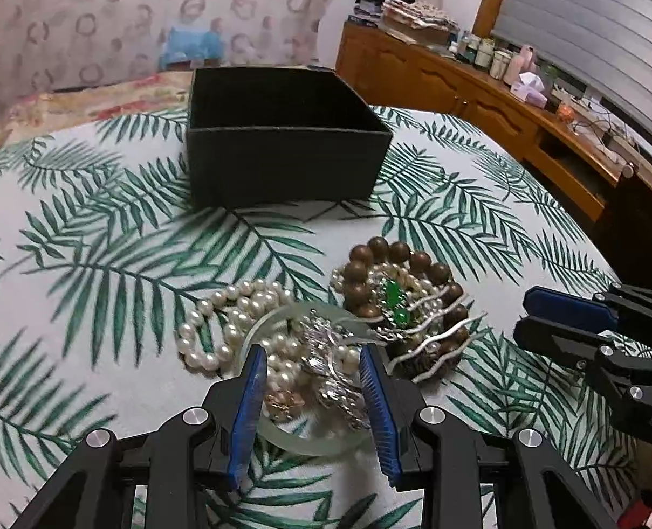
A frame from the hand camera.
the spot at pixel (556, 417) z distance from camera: 15 centimetres
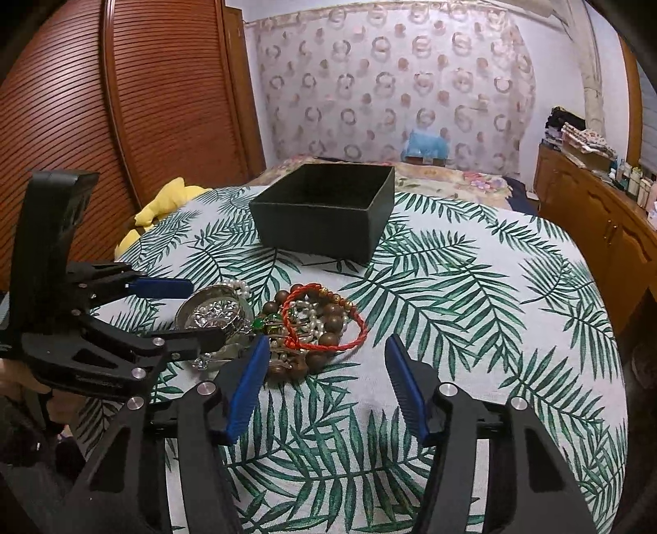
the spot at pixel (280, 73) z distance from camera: 167 centimetres
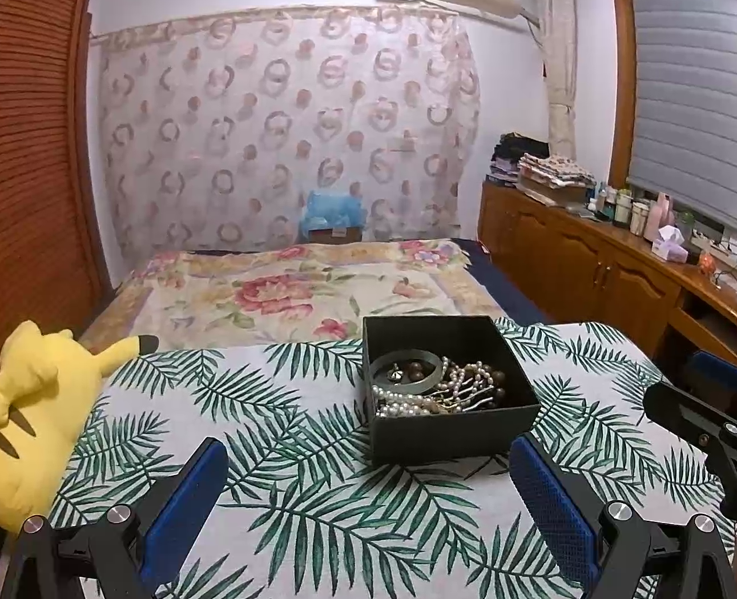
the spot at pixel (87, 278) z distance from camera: 96 centimetres
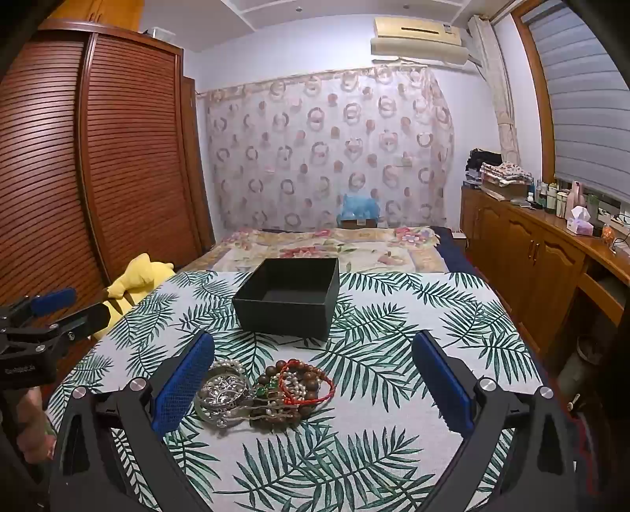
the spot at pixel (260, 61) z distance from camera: 167 centimetres
